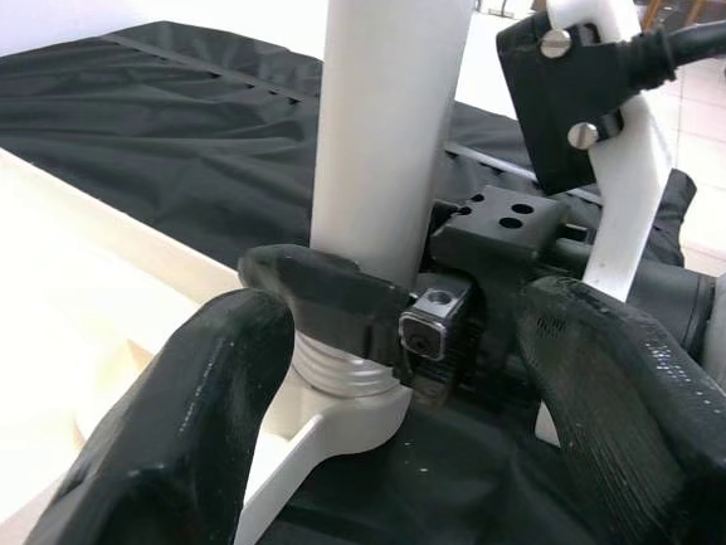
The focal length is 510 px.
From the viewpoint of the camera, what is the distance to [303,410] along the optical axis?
188 mm

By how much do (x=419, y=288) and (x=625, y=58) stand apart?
0.241 feet

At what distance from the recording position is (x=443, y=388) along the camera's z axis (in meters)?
0.144

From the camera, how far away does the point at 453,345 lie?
0.453 ft

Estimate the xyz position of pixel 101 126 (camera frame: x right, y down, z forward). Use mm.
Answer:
(-188, -105, 366)

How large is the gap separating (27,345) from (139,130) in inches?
8.24

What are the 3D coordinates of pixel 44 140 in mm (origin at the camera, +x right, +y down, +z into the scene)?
(-212, -88, 339)

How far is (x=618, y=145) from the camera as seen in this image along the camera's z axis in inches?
4.60

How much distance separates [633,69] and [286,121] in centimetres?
33.8

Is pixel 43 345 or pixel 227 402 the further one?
pixel 43 345

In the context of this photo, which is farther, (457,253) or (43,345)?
(43,345)

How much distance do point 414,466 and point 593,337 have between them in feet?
0.454

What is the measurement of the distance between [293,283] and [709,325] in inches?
4.26

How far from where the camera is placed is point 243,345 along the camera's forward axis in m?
0.075

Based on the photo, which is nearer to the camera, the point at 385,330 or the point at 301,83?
the point at 385,330

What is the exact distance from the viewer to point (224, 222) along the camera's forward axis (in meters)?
0.288

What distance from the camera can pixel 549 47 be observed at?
0.370ft

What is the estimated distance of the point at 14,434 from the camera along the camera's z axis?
0.579 feet

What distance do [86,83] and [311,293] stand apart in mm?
388

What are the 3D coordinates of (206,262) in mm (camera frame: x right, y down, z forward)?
(-61, -4, 201)

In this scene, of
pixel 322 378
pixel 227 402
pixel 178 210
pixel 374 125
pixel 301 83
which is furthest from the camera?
pixel 301 83

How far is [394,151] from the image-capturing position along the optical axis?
0.465ft

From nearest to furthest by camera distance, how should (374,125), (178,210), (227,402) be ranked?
(227,402) < (374,125) < (178,210)
